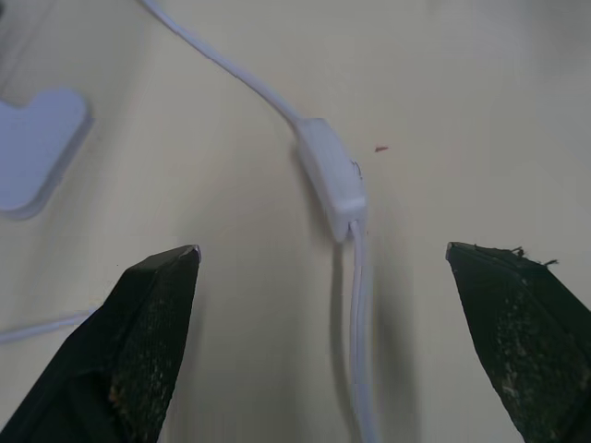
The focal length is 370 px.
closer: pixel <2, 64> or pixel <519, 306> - Pixel <519, 306>.
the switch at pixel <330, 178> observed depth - 6.0 in.
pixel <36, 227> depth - 6.4 in.
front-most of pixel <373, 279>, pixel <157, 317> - Pixel <157, 317>.
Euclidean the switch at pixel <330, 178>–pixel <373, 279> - 1.8 in.
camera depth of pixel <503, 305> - 3.0 in.
